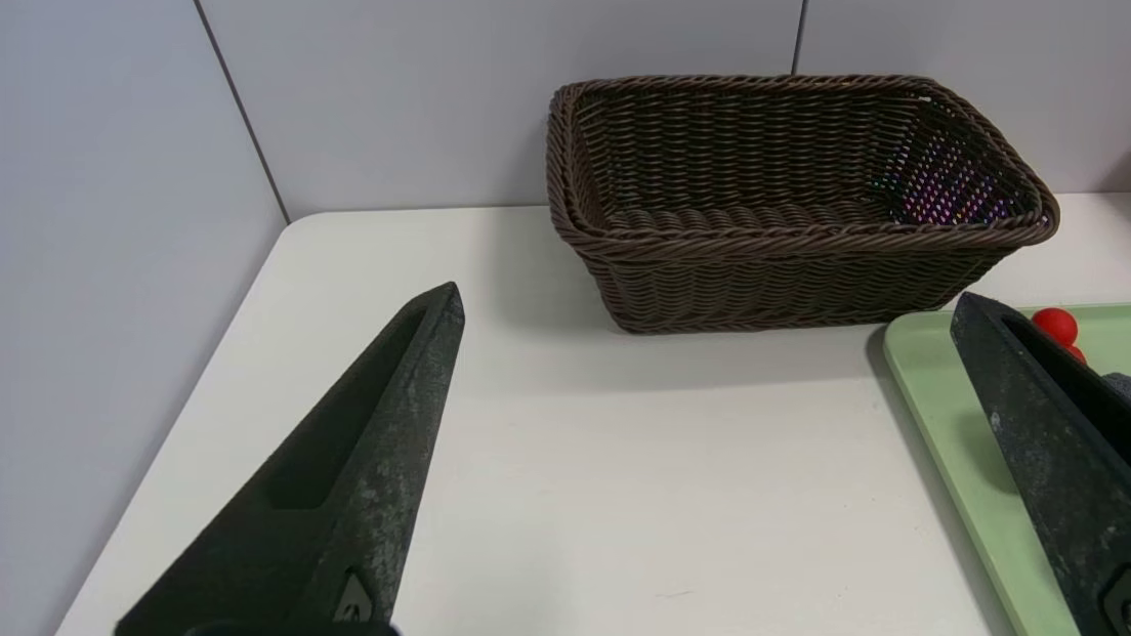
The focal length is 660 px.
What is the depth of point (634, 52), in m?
0.471
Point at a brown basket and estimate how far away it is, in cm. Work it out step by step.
Location: (800, 272)
Endpoints: (550, 208), (1050, 191)
Size in the image = sqrt((1050 - 550)**2 + (208 - 191)**2) = 500 px
Real size ~ 29.4 cm
Distance = focal length * real size / size in the image = 660 * 29.4 / 500 = 38.8 cm
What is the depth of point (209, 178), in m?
0.429
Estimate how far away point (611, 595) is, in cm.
30.7
